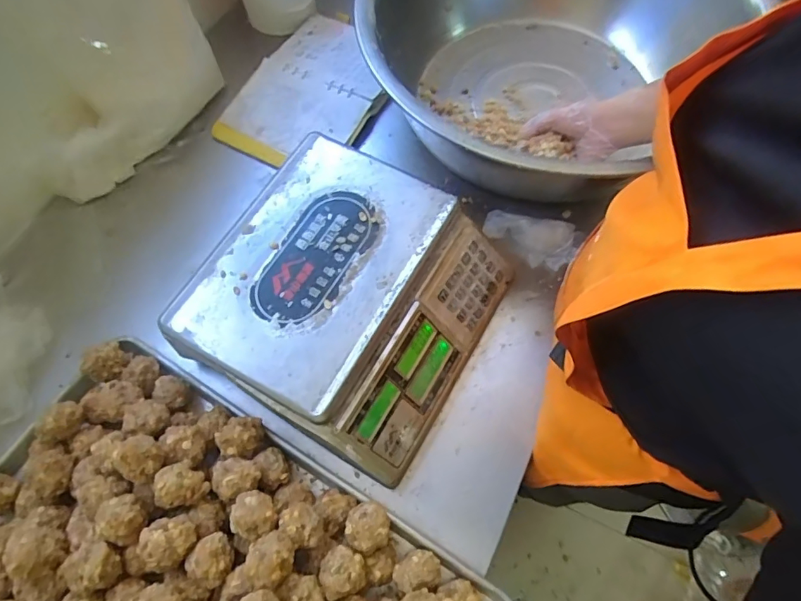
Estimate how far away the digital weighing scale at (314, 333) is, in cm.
61.1
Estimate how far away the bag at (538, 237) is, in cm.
69.3
